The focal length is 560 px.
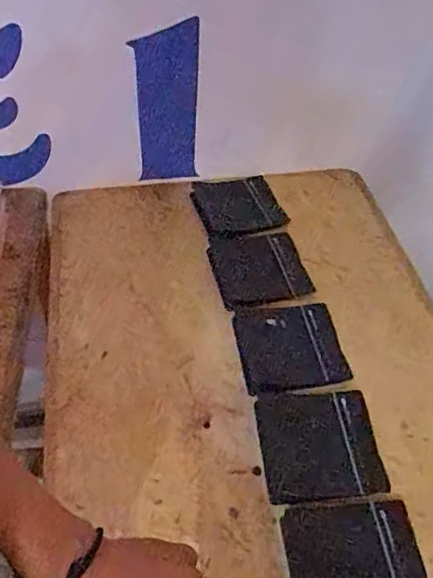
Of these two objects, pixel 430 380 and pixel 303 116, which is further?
pixel 303 116

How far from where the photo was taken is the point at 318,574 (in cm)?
62.1

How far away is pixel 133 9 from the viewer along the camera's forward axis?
750mm

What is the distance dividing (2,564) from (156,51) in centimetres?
66.9

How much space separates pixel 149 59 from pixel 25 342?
17.76 inches

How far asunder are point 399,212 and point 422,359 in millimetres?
928

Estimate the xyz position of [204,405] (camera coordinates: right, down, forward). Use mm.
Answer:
(-16, 152, 747)

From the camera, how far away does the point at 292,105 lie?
141.0cm

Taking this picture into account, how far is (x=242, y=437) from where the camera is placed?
722 millimetres

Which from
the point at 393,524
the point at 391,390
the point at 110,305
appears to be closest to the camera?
the point at 393,524

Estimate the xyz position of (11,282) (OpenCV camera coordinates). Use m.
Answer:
(-0.316, -0.010, 0.862)

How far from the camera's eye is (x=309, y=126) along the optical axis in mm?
1508

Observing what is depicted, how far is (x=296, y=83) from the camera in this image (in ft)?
4.33

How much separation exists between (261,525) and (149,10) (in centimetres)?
67.8

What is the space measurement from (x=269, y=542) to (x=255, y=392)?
18.7 centimetres

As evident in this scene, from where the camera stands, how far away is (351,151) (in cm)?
156.5

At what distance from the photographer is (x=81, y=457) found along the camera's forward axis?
0.70 metres

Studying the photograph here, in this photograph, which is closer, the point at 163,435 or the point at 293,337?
the point at 163,435

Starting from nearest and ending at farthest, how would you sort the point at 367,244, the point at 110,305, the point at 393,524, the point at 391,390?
1. the point at 393,524
2. the point at 391,390
3. the point at 110,305
4. the point at 367,244

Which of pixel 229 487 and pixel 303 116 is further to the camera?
pixel 303 116

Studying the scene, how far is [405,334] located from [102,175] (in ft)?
1.94

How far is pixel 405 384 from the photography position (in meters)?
0.80

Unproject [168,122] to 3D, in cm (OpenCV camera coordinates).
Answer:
(-8.0, -27.6, 91.9)
